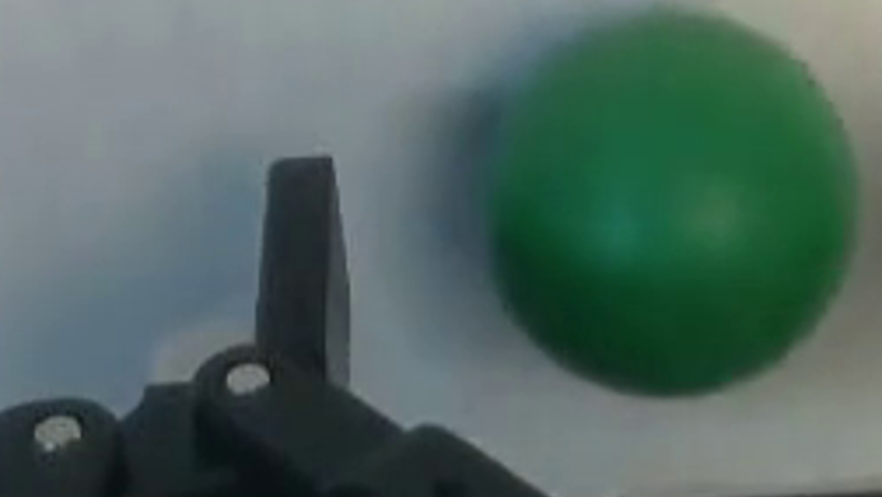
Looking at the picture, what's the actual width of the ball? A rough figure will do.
~41 millimeters
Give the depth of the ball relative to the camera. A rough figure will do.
~224 millimeters
